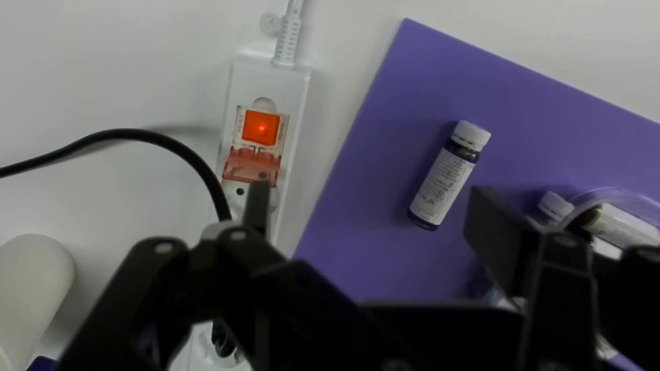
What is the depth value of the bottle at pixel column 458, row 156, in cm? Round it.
Approximately 30cm
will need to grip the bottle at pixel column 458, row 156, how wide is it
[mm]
Approximately 24mm
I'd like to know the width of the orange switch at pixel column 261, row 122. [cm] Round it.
Approximately 2cm
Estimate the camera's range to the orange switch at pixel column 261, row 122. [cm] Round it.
Approximately 28cm
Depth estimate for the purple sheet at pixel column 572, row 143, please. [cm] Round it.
Approximately 31cm
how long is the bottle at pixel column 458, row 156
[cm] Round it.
Approximately 8cm
